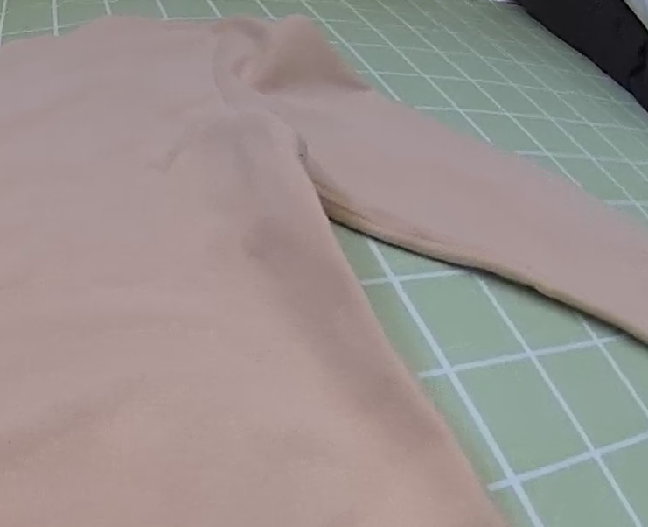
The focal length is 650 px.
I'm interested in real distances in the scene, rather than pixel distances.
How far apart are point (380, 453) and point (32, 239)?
0.490 feet

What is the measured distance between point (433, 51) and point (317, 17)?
9.0 cm

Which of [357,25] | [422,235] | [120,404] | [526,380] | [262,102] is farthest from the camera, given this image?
[357,25]

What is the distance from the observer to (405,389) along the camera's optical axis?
0.199 metres

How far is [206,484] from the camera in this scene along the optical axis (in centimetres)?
16.9

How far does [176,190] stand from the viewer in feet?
0.874

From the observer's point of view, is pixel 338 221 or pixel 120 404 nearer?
pixel 120 404

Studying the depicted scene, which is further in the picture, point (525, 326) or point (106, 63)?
point (106, 63)

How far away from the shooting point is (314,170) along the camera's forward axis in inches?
11.68

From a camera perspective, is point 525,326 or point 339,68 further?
point 339,68

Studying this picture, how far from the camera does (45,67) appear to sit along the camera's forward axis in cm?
34.2

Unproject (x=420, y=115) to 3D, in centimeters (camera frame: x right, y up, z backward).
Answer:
(5.4, 8.7, -37.2)

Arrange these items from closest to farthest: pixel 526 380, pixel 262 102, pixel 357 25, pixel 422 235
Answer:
1. pixel 526 380
2. pixel 422 235
3. pixel 262 102
4. pixel 357 25

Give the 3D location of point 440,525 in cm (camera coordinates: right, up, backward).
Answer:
(3.4, -7.5, -17.6)

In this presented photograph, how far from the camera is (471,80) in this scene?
17.41 inches

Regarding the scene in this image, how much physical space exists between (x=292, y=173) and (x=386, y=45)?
0.830ft

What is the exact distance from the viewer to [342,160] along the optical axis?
31.4cm

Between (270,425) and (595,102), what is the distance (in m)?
0.414

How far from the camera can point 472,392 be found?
0.722ft

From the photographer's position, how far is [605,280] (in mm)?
287

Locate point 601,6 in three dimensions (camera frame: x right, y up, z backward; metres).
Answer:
(0.250, 0.257, -0.547)

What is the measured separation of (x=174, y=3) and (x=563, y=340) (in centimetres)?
37.3

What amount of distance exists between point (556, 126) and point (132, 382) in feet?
1.114
